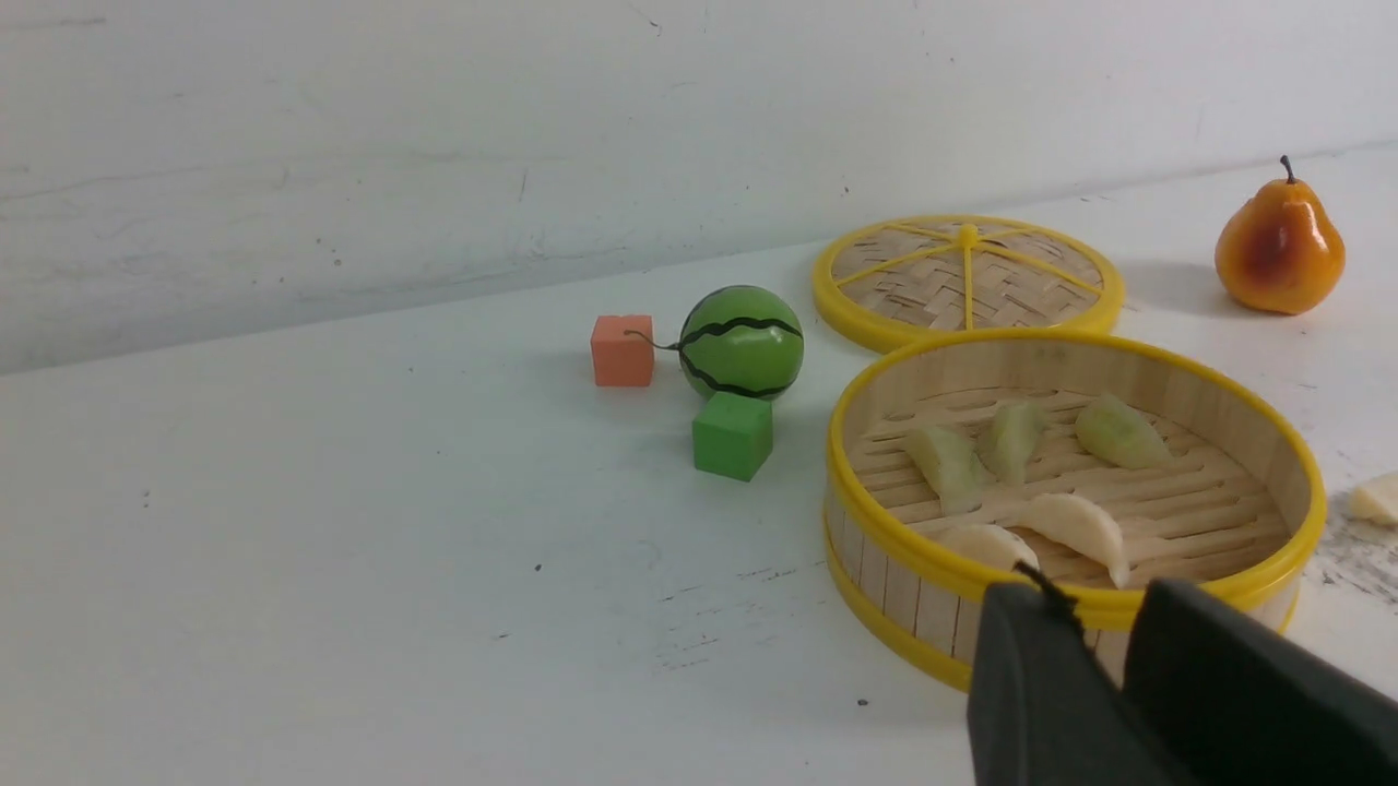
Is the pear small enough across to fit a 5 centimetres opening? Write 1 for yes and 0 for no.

0

